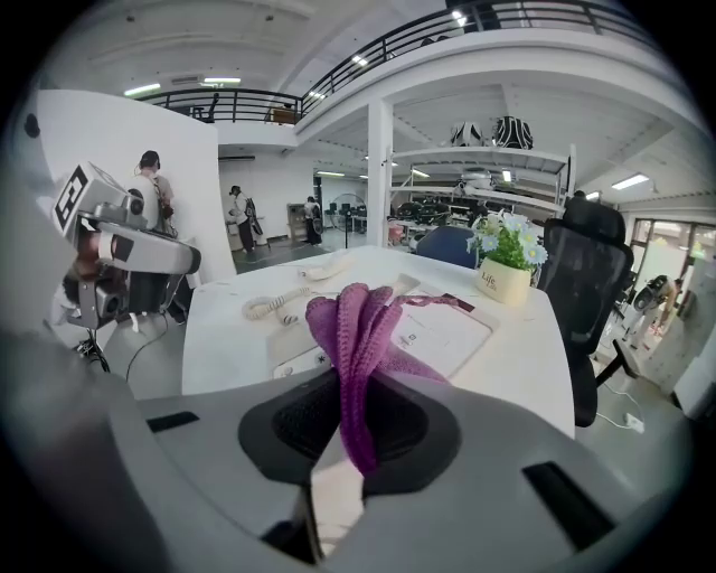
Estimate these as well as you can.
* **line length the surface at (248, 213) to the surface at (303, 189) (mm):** 1894
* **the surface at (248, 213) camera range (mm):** 3420
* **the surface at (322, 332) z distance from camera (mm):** 107
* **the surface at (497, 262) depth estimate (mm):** 294
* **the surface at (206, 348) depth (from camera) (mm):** 182
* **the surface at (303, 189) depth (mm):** 4571
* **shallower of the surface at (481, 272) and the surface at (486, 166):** surface at (481, 272)
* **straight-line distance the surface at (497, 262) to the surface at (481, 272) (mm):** 51
